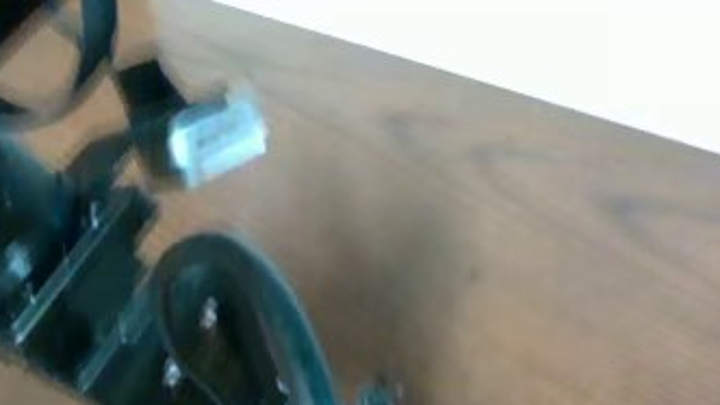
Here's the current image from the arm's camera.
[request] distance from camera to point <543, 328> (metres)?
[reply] It's 0.415 metres away.
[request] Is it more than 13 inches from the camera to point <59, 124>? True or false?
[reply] true
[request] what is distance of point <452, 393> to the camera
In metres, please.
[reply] Its depth is about 0.385 metres.
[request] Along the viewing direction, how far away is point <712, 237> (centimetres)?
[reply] I'd say 46.0 centimetres.
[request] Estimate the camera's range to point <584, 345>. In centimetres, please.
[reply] I'd estimate 40.3 centimetres.
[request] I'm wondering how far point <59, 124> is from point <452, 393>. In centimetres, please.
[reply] My estimate is 46.1 centimetres.
